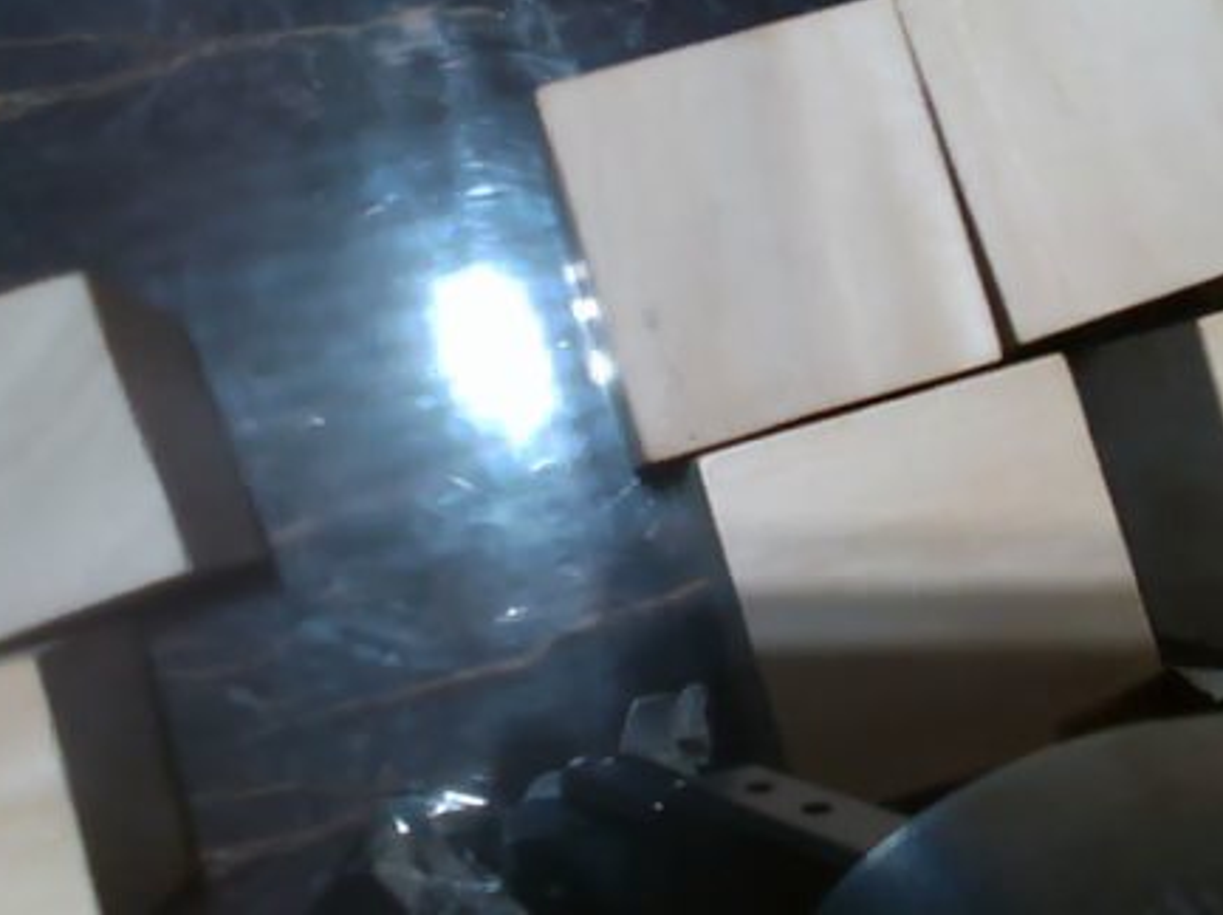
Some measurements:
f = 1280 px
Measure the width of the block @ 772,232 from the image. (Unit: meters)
Probably around 0.057 meters.
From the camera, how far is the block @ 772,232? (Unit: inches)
Looks like 7.7 inches.
